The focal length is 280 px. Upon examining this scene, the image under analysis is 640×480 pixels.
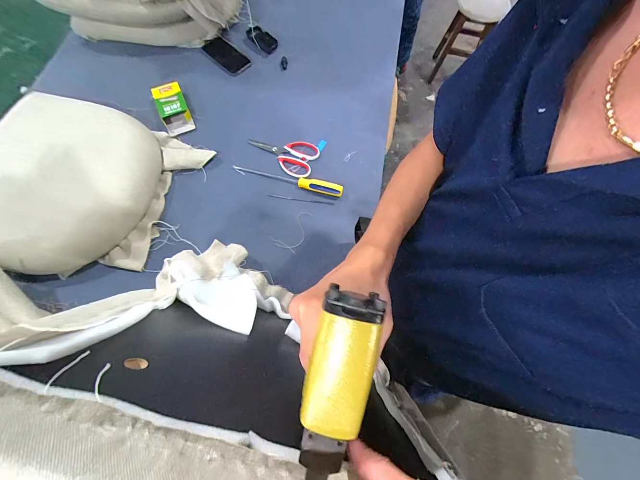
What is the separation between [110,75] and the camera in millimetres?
931

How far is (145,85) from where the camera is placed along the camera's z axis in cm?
89.7

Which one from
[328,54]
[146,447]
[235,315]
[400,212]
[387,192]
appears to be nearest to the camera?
[146,447]

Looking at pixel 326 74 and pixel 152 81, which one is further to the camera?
pixel 326 74

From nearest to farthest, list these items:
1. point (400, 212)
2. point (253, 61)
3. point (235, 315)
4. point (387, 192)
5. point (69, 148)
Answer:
1. point (400, 212)
2. point (387, 192)
3. point (235, 315)
4. point (69, 148)
5. point (253, 61)

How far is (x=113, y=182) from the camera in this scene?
0.64 m

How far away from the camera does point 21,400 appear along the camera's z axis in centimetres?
19.1

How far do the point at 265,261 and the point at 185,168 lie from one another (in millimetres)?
339

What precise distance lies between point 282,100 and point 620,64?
3.222 ft

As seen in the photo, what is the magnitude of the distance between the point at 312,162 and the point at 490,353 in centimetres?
61.4

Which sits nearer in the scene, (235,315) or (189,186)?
(235,315)

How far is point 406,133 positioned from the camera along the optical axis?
1760 mm

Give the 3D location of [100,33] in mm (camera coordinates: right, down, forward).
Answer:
(-762, -715, 970)

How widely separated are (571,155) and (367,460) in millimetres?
250

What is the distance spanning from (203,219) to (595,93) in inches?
27.25

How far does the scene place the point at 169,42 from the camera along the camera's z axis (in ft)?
3.08

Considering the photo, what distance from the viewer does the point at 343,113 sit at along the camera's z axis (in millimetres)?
1250

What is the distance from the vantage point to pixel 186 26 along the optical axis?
0.88m

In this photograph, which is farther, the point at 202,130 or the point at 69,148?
the point at 202,130

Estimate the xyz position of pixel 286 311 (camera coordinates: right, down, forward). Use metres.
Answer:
(-0.071, 0.151, 0.589)

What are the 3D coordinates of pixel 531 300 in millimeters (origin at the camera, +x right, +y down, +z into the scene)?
(138, 40, 183)

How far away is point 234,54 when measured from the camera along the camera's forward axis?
3.106 ft

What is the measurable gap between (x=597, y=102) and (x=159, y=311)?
0.51m
